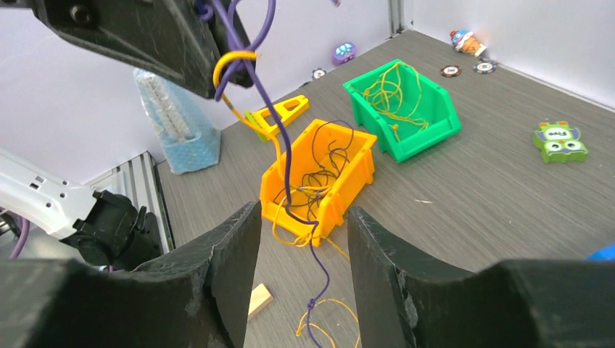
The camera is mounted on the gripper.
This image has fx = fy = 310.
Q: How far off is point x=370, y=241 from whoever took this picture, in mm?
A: Roughly 97 millimetres
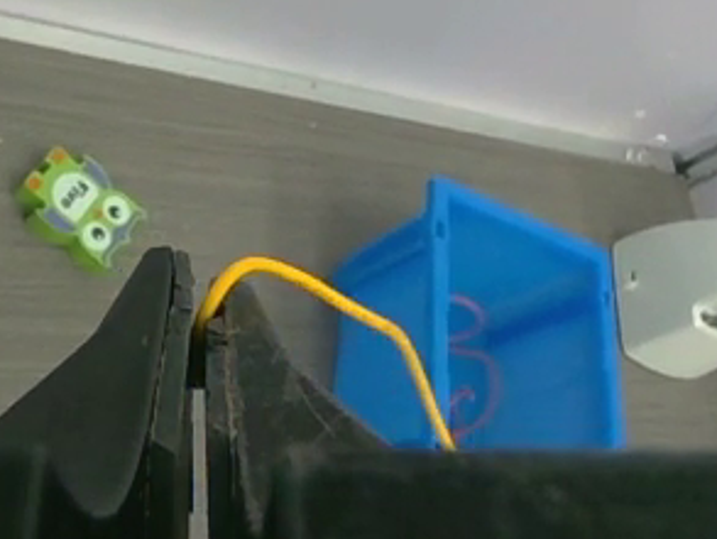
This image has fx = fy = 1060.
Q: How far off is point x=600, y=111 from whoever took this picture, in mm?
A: Roughly 942 millimetres
